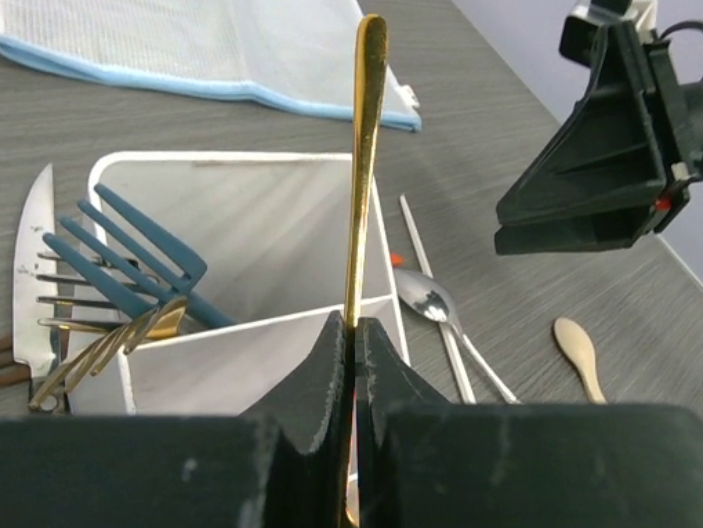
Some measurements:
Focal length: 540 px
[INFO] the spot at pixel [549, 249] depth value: 0.323 metres
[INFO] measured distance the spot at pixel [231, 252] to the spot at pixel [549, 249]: 0.199 metres
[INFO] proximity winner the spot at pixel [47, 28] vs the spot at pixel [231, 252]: the spot at pixel [231, 252]
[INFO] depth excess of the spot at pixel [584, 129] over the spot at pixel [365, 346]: 0.170 metres
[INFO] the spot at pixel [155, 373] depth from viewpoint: 0.160 metres
